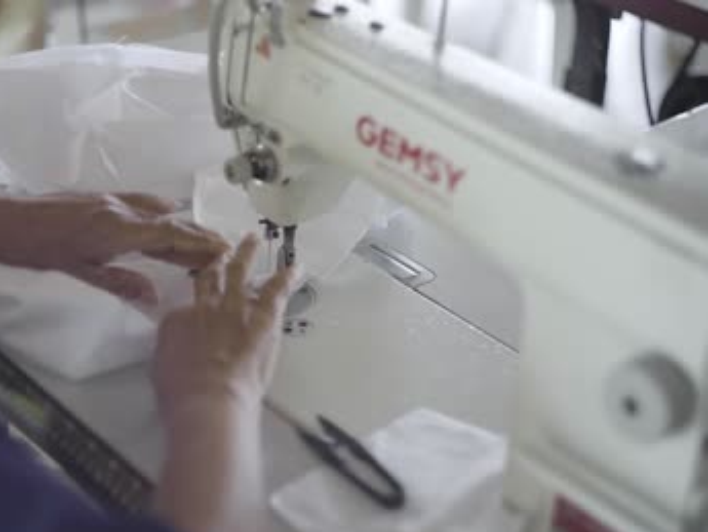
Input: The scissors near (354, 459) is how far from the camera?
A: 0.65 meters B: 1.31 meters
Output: B
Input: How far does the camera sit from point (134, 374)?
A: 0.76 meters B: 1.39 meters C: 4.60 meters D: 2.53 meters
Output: B
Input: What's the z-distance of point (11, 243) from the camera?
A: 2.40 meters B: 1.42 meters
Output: B
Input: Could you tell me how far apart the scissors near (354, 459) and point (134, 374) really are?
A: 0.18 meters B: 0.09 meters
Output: A
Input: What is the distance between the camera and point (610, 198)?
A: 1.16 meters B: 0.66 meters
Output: A
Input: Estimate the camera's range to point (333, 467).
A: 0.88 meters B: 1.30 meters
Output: B
